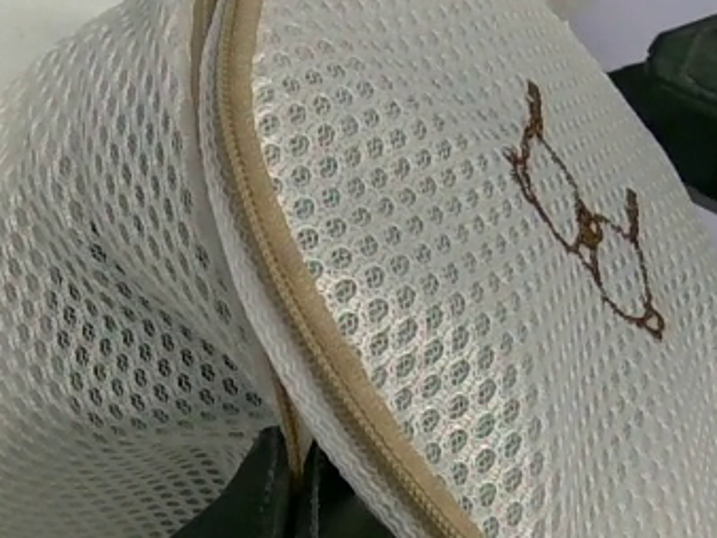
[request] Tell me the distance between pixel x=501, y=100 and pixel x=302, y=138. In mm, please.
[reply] Approx. 57 millimeters.
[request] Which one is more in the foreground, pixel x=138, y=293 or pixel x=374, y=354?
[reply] Pixel x=374, y=354.
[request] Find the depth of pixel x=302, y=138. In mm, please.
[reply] Approx. 119 millimeters.
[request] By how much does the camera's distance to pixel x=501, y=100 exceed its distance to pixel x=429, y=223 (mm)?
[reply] Approx. 34 millimeters.
